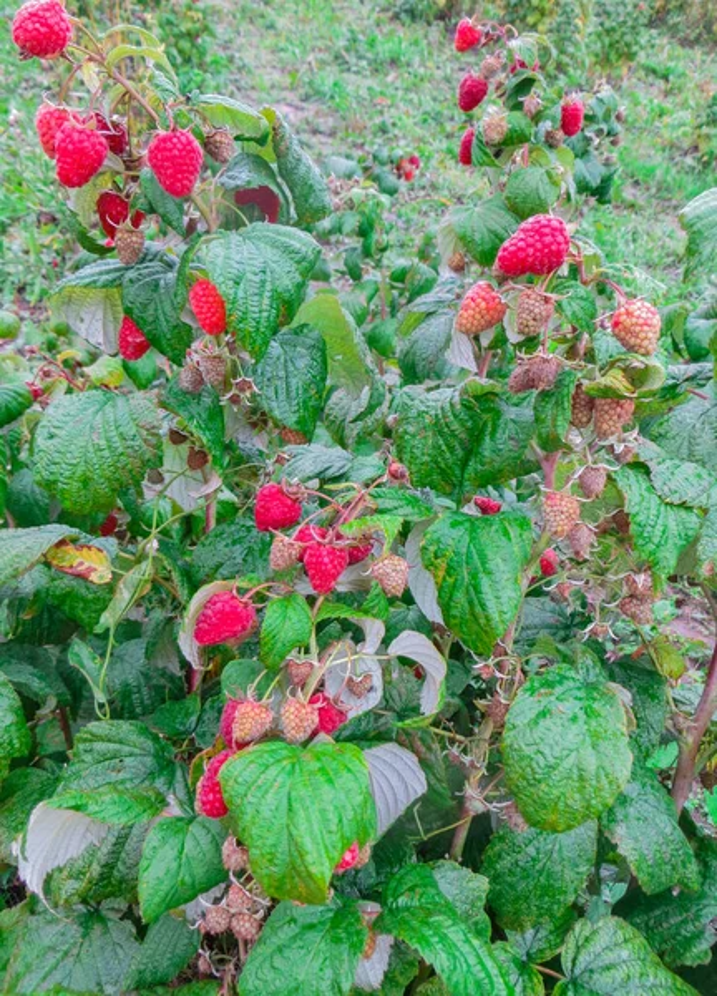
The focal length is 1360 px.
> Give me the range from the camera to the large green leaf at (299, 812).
About 47.3 centimeters
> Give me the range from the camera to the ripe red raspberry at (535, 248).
About 49.8 centimeters
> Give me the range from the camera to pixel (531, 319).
About 50.2 centimeters
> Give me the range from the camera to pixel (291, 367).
About 59.2 centimeters
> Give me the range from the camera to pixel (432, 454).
About 55.3 centimeters
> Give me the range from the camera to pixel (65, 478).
About 58.4 centimeters
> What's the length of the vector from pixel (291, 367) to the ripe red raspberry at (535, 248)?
About 13.8 centimeters
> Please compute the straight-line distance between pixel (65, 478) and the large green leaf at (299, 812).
About 19.3 centimeters
